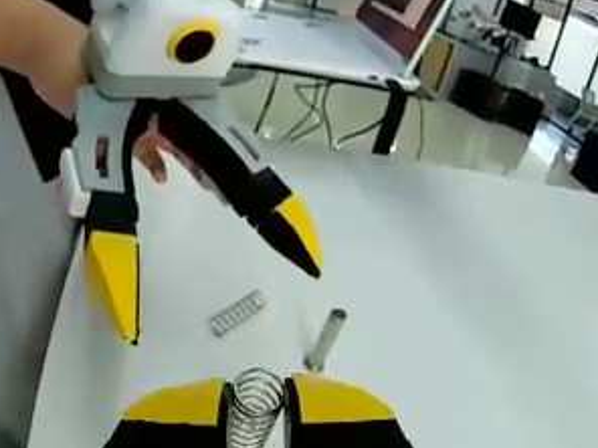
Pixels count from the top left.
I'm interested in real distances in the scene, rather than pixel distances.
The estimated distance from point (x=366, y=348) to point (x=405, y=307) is 0.074 meters.
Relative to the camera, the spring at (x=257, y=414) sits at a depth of 0.118 meters.
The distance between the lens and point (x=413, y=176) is 0.669 meters.
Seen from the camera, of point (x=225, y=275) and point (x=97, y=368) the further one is point (x=225, y=275).
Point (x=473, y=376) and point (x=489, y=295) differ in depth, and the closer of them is point (x=473, y=376).
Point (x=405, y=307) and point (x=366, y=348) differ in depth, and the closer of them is point (x=366, y=348).
